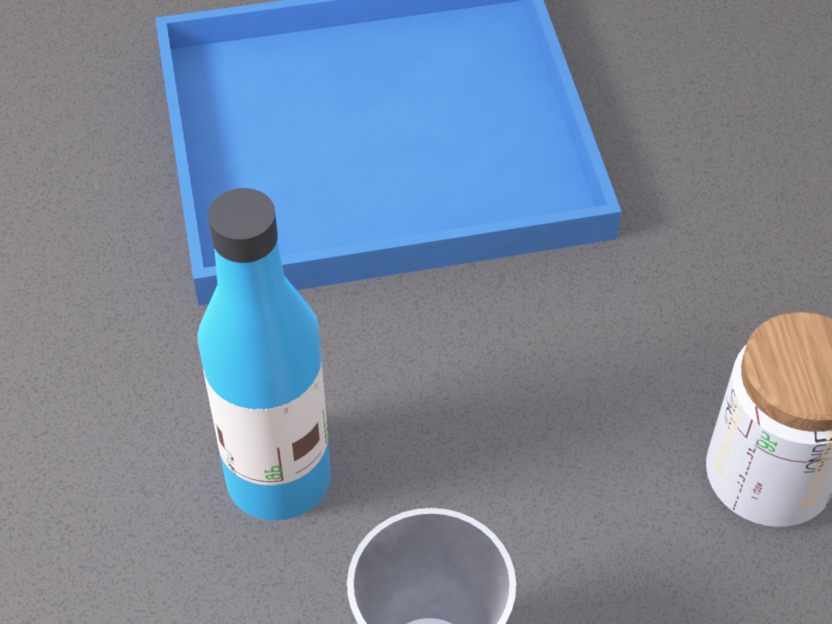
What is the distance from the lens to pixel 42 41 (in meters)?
1.07

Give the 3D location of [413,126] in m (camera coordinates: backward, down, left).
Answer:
(-1.018, -0.124, 0.001)

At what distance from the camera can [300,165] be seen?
39.27 inches

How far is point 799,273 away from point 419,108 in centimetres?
27.6

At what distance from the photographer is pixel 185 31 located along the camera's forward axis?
1051 millimetres

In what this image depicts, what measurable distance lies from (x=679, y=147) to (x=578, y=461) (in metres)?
0.26

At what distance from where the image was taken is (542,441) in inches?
34.51

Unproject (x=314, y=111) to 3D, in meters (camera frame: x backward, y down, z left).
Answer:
(-1.027, -0.136, 0.069)

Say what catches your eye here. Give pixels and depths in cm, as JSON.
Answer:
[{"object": "tray", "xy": [383, 133], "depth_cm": 101.5}]

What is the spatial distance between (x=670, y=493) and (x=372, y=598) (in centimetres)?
19.7

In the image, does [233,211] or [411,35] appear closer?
[233,211]

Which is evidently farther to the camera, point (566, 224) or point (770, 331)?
point (566, 224)

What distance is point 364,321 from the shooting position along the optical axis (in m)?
0.93

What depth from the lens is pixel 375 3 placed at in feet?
3.50

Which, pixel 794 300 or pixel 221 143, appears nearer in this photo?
pixel 794 300

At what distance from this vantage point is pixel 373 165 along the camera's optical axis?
1.00 metres

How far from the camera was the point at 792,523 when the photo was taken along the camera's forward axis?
2.740ft

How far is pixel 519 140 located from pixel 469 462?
24.9 centimetres
